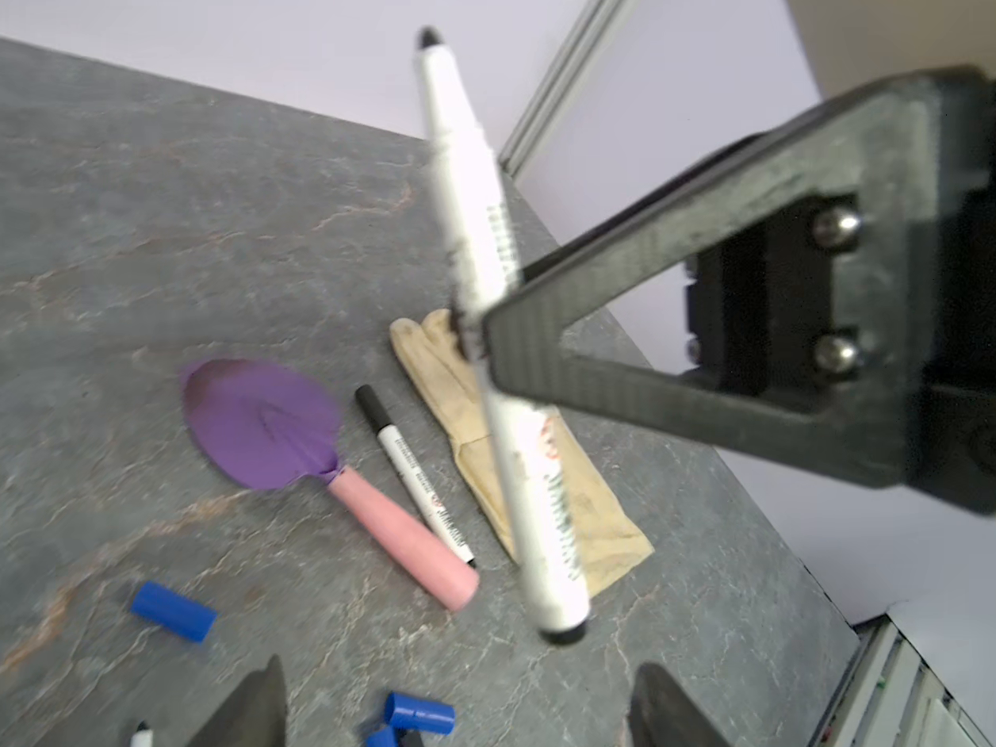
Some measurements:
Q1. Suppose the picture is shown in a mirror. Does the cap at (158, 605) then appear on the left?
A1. no

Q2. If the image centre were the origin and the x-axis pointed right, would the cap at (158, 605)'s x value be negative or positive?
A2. negative

